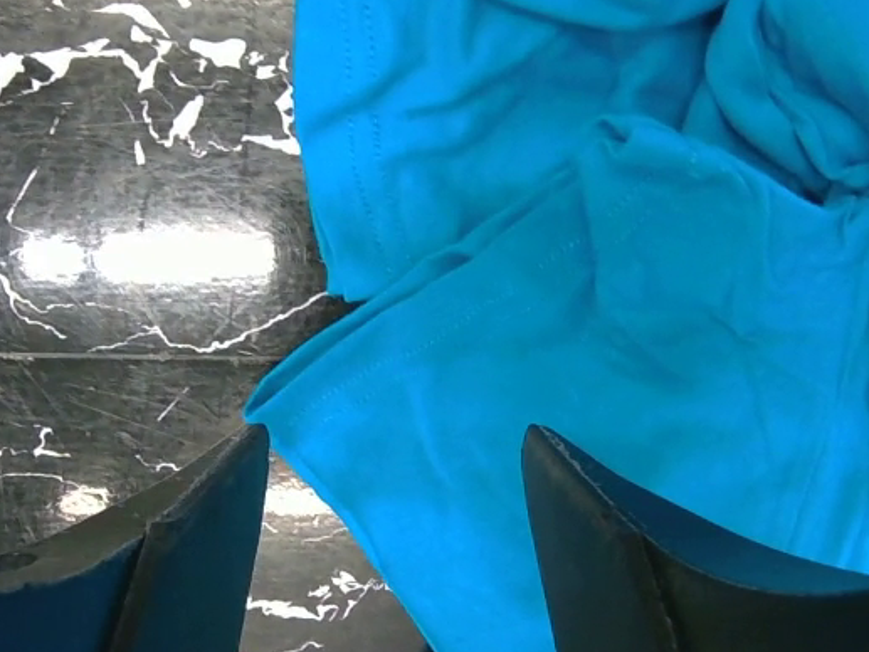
Input: Estimate the straight-line distance from the gripper tips to the cloth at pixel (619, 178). [mm] Leave out the unit.
Output: 80
